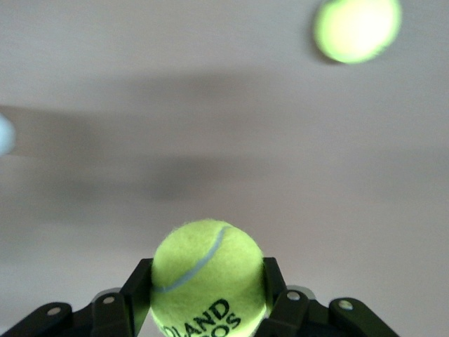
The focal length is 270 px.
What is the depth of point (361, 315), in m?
0.098
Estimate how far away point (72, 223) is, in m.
0.439
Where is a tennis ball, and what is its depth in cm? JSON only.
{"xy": [208, 291], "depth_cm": 11.8}
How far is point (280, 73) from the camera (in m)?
0.311
